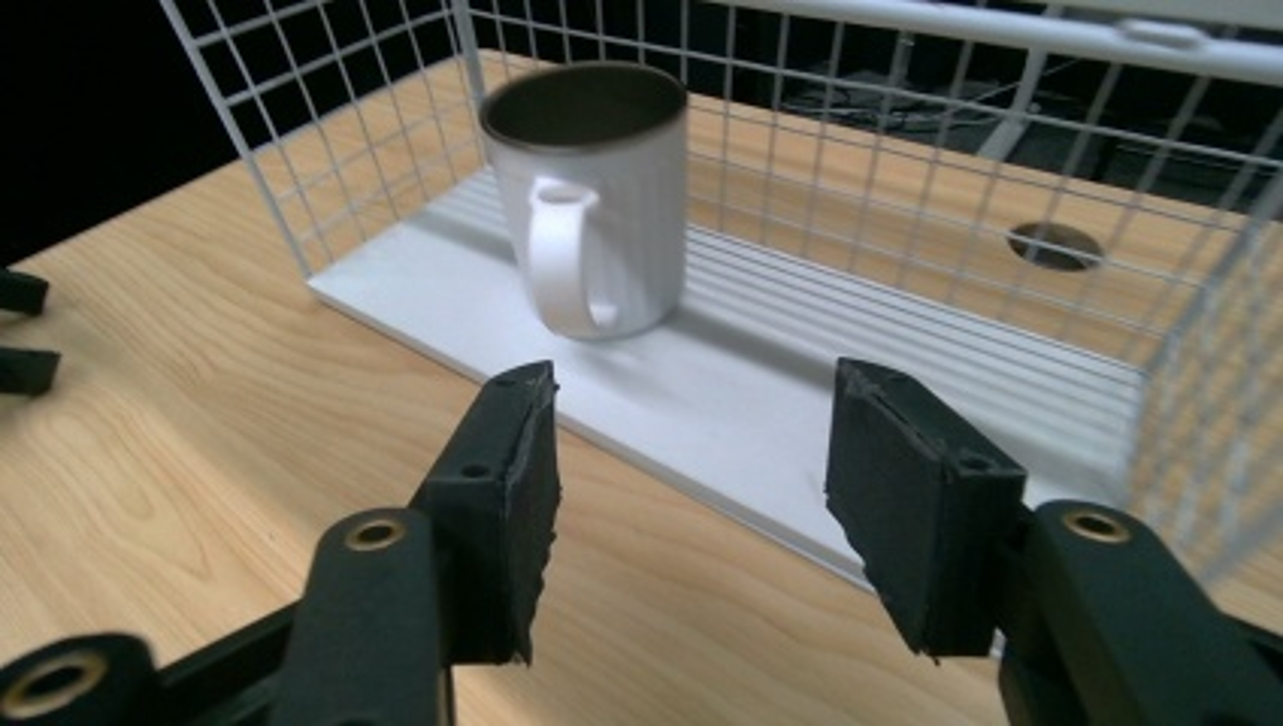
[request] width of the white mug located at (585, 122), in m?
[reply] About 0.077m.
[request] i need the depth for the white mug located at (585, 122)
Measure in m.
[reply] About 0.311m.
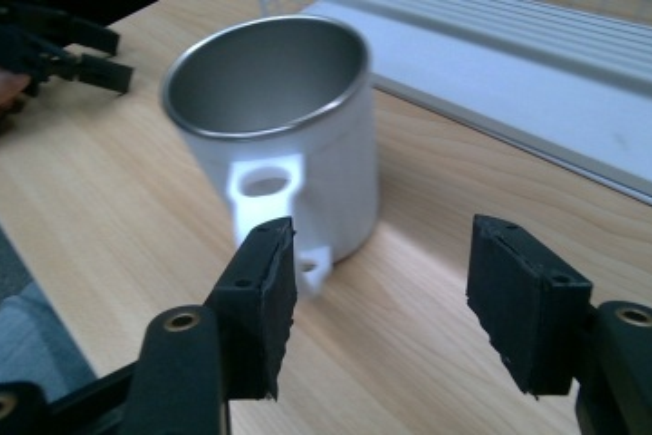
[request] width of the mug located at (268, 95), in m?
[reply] About 0.075m.
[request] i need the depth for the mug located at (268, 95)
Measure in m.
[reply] About 0.189m.
